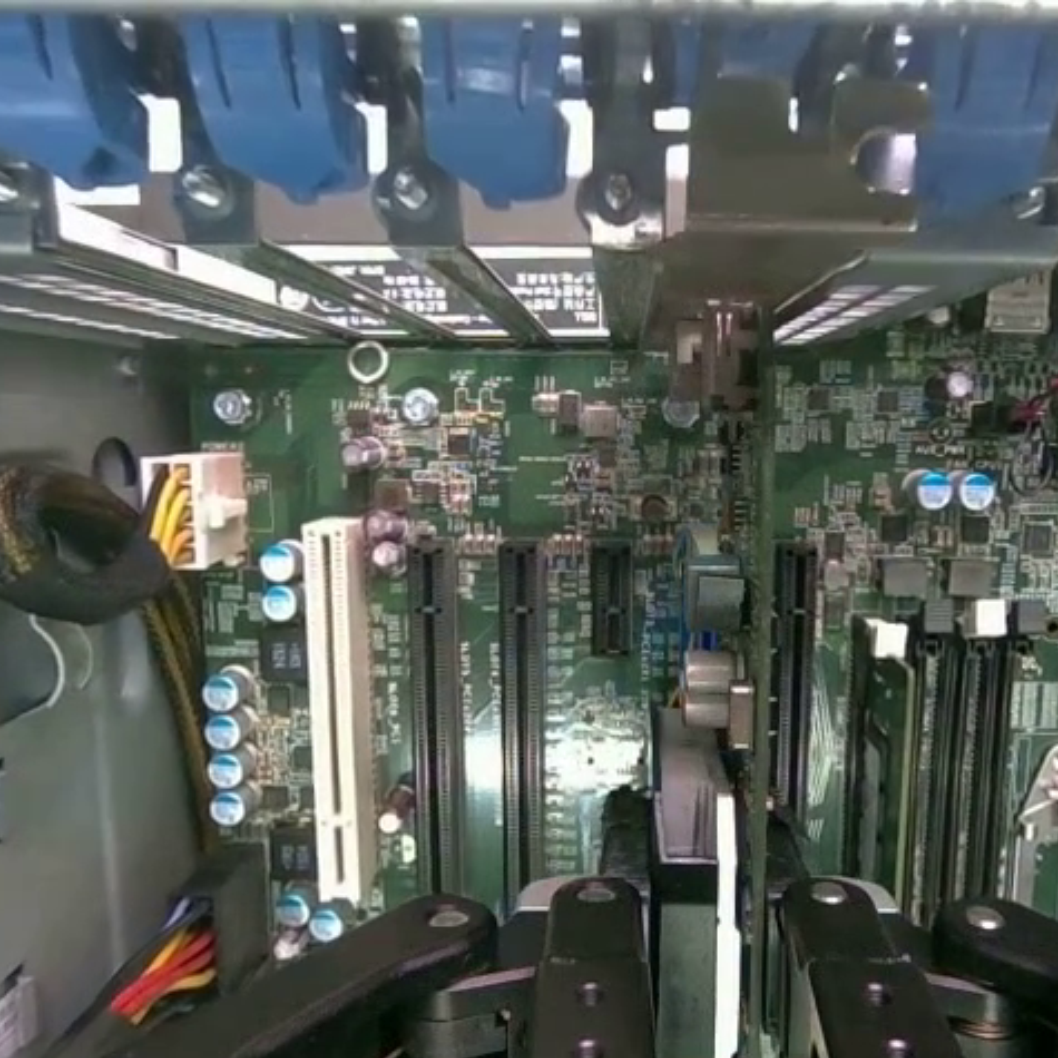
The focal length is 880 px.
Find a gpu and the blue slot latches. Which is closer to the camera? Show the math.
Gpu: at (689, 847), depth: about 12.2 cm
Blue slot latches: at (292, 114), depth: about 7.3 cm
Comparison: 7.3 < 12.2
Answer: blue slot latches
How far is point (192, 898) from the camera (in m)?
0.186
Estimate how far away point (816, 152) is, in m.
0.080
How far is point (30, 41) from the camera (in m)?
0.070
